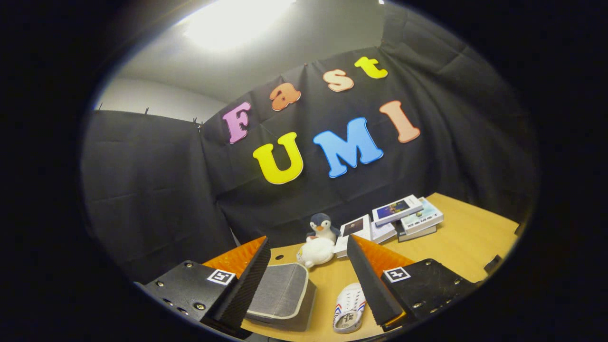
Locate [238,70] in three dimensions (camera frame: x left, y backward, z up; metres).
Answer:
(1.187, -1.847, 2.089)

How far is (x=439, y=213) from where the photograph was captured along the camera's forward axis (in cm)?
45.2

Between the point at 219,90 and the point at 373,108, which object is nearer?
the point at 373,108

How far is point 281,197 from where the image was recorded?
3.531 feet

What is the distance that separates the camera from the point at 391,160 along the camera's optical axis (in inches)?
34.13

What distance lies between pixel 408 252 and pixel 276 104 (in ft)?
4.29

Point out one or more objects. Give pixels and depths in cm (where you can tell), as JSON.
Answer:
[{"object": "wooden table", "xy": [470, 242]}, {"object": "grey fabric storage box", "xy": [282, 294]}, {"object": "plush penguin", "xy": [324, 226], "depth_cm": 72.5}, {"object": "white shoe", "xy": [349, 308]}, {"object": "white plush toy", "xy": [316, 251], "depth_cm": 59.7}]

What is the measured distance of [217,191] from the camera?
119.5cm

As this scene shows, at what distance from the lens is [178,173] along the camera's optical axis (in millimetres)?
890

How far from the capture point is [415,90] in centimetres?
69.4

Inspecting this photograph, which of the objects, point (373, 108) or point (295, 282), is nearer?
point (295, 282)

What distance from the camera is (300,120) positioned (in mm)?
1012

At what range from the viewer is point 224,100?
2504 millimetres

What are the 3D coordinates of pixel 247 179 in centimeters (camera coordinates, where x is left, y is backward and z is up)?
(46.3, -113.3, -2.3)

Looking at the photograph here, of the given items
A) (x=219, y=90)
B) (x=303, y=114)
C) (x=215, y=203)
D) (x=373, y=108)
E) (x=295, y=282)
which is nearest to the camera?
(x=295, y=282)

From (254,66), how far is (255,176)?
2.31m

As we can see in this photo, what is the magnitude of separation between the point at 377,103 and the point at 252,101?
992mm

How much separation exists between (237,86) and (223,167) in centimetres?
221.3
